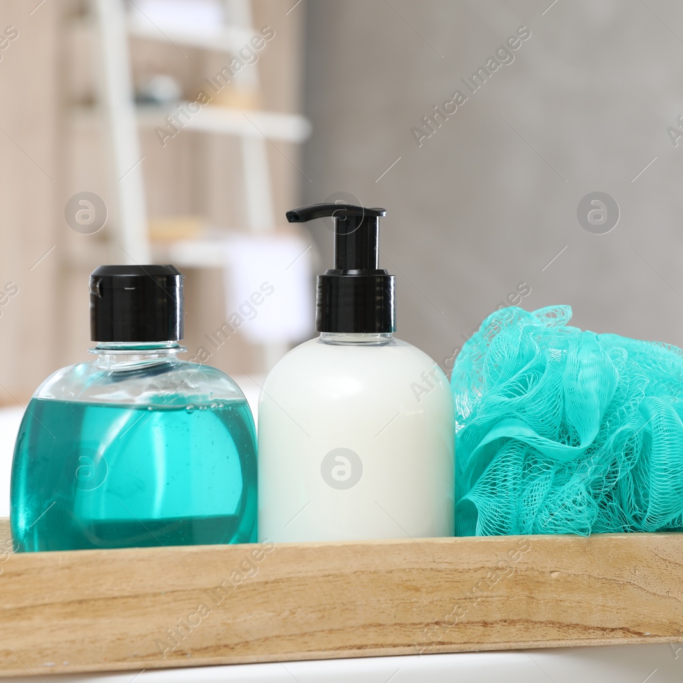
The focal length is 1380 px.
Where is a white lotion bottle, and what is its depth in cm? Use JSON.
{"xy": [356, 413], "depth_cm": 58.0}
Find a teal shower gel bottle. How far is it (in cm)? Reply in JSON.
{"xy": [136, 435], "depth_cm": 58.4}
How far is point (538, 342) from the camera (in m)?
0.637
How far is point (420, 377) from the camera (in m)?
0.590
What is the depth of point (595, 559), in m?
0.581
